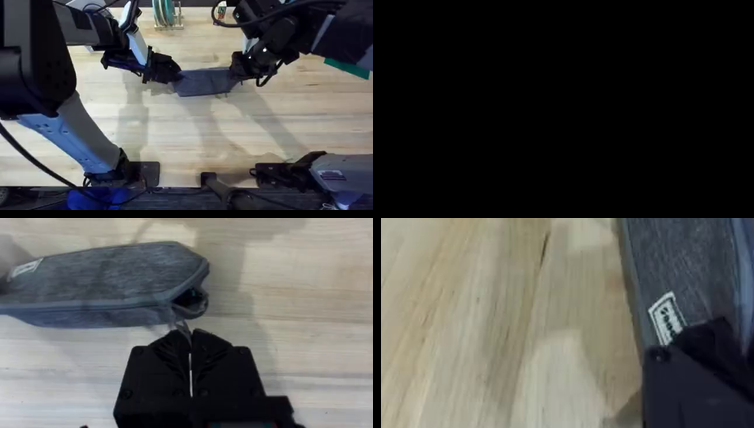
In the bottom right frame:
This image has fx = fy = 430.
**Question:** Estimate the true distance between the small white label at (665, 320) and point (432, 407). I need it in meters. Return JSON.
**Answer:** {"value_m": 0.13}

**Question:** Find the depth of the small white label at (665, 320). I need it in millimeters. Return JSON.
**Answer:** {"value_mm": 227}

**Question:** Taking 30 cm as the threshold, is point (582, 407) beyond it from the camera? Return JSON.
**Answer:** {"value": false}

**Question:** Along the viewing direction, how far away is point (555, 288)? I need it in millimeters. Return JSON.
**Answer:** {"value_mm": 288}

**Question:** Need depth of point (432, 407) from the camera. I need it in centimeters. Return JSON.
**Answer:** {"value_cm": 25}

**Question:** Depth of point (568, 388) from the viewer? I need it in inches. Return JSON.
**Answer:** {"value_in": 10}

